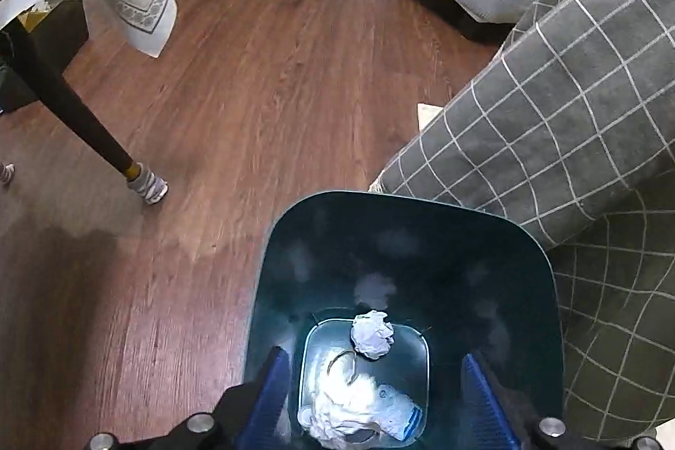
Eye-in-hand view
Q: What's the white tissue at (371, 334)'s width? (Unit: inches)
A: Roughly 2 inches.
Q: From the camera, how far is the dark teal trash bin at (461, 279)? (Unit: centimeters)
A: Roughly 36 centimeters.
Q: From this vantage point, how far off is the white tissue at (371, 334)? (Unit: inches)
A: Roughly 18 inches.
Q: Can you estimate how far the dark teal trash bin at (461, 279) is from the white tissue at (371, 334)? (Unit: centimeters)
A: Roughly 16 centimeters.
